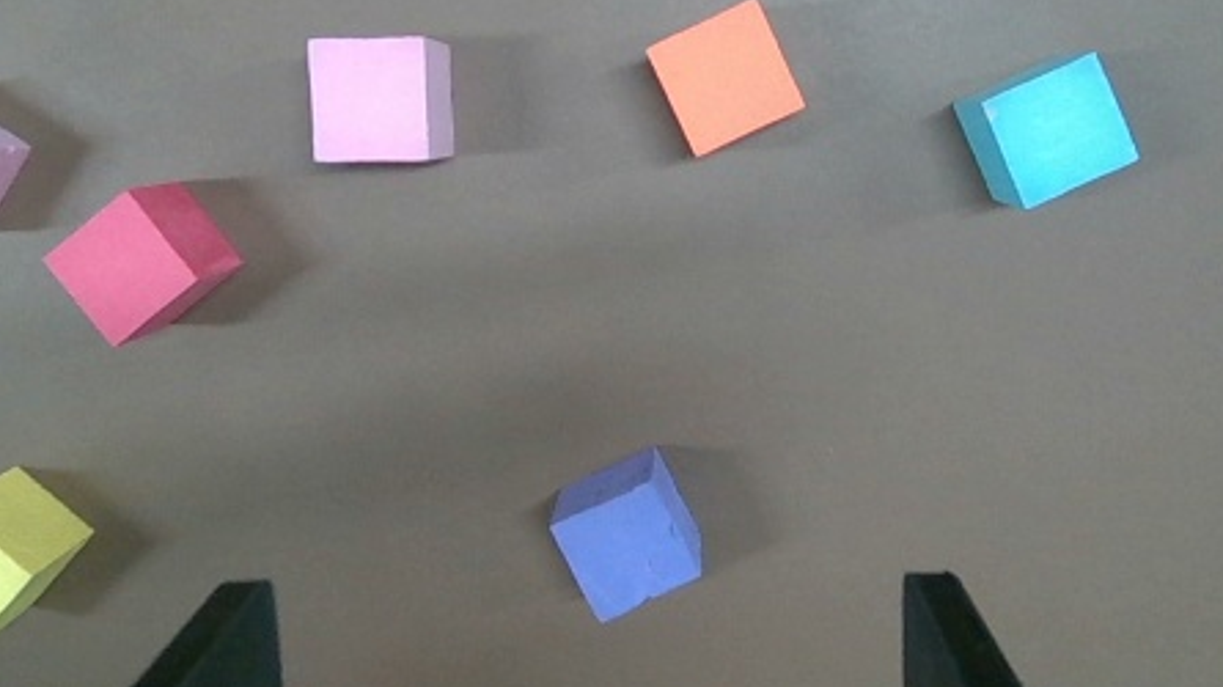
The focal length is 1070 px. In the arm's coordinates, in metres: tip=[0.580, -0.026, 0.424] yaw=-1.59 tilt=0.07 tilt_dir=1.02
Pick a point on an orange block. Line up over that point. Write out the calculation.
Orange block: pixel (726, 81)
Where the gripper would land: (682, 247)
Error right in the picture ≈ 0.024 m
Error up in the picture ≈ 0.089 m
Picture right, in the arm's axes = (cos(yaw), sin(yaw)) = (cos(-1.59), sin(-1.59)) = (-0.019, -1.000)
Picture up, in the arm's axes = (-sin(yaw), cos(yaw)) = (1.000, -0.019)
Move = error right × picture right + error up × picture up = 0.024 × (-0.019, -1.000) + 0.089 × (1.000, -0.019) = (0.089, -0.026) m
New position = tip + move = (0.580, -0.026) + (0.089, -0.026) = (0.669, -0.052) m
Length of the move = √(0.089² + (-0.026)²) = 0.093 m
Lined up already (within 0.02 m)? 0.093 ≥ 0.02, so no
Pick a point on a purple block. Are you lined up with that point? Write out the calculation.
Purple block: pixel (622, 520)
Where the gripper would land: (682, 247)
Error right in the picture ≈ -0.029 m
Error up in the picture ≈ -0.134 m
Picture right, in the arm's axes = (cos(yaw), sin(yaw)) = (cos(-1.59), sin(-1.59)) = (-0.019, -1.000)
Picture up, in the arm's axes = (-sin(yaw), cos(yaw)) = (1.000, -0.019)
Move = error right × picture right + error up × picture up = -0.029 × (-0.019, -1.000) + (-0.134) × (1.000, -0.019) = (-0.133, 0.032) m
New position = tip + move = (0.580, -0.026) + (-0.133, 0.032) = (0.447, 0.006) m
Length of the move = √((-0.133)² + 0.032²) = 0.137 m
Lined up (within 0.02 m)? 0.137 ≥ 0.02, so no
